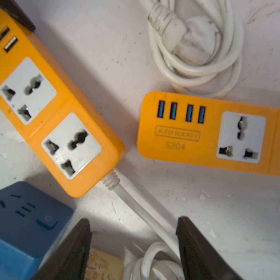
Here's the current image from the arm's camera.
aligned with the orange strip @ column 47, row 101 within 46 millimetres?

No

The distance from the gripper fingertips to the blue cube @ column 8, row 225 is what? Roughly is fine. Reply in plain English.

85 millimetres in a straight line.

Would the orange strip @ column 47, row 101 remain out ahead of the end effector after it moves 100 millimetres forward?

No

